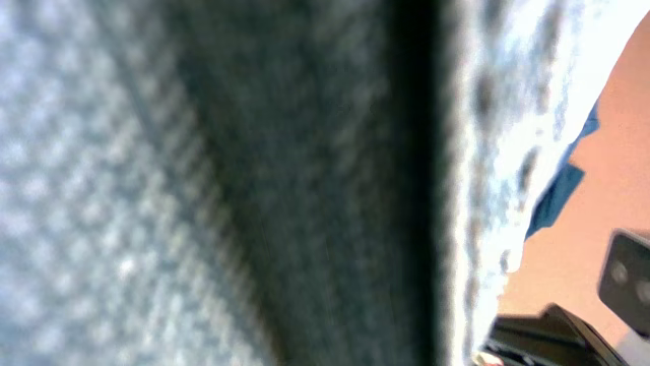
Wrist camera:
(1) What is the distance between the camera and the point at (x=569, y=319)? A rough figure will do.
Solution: about 18 centimeters
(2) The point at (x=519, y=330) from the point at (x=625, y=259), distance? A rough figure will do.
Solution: about 7 centimeters
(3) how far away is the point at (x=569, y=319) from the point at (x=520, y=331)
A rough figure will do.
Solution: about 4 centimeters
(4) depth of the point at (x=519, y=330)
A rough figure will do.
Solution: about 17 centimeters
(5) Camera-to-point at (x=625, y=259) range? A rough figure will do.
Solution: about 17 centimeters
